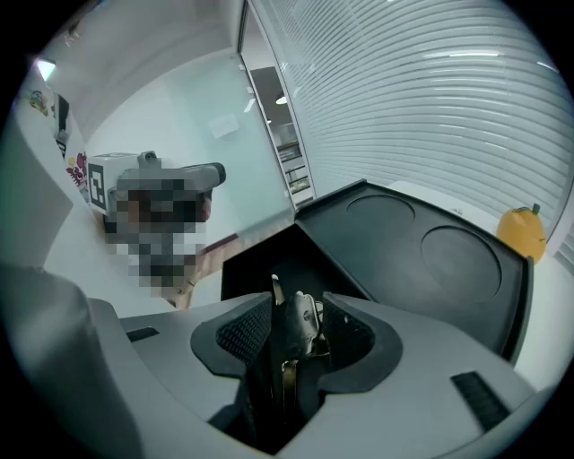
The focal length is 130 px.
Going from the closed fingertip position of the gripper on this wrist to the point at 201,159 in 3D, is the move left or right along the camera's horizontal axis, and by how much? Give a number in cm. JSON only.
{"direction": "left", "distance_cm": 103.5}

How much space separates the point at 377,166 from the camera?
0.406 m

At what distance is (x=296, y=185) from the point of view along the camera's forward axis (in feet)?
6.873

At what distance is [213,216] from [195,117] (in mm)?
1243

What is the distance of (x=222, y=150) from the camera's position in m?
1.369

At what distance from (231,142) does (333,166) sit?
134.7 centimetres

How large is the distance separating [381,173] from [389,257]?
438mm

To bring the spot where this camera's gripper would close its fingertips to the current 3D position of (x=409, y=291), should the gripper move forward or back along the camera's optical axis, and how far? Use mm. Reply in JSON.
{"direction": "back", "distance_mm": 31}

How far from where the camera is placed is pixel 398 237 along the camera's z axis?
0.114 m

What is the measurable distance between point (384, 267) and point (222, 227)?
193.9cm

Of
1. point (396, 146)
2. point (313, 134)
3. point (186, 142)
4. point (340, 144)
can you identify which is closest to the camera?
point (396, 146)

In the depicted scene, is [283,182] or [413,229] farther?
[283,182]

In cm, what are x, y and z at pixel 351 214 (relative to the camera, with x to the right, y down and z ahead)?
(7.9, -1.8, 16.5)

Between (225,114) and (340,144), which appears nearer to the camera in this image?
(340,144)

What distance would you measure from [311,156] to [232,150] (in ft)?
3.645

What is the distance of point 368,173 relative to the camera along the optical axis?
0.462m

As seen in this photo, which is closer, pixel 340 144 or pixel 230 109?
pixel 340 144

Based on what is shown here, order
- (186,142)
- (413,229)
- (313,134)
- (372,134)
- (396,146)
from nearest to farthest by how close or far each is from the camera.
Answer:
1. (413,229)
2. (396,146)
3. (372,134)
4. (313,134)
5. (186,142)

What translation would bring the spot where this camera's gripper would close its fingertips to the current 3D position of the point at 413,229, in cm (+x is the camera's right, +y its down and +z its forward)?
(13.6, -5.1, 0.7)

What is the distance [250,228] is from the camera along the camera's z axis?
188.8 centimetres

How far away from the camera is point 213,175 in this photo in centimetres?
12.5

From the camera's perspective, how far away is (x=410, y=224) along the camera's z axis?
12.0 centimetres

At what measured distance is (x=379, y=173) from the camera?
0.410m

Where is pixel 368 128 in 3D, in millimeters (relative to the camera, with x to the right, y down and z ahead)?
(264, -338, 359)

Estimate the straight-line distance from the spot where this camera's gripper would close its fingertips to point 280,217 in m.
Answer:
1.887

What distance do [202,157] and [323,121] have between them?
4.783ft

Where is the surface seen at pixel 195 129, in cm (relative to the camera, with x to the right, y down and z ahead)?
(-109.4, -114.3, 116.3)
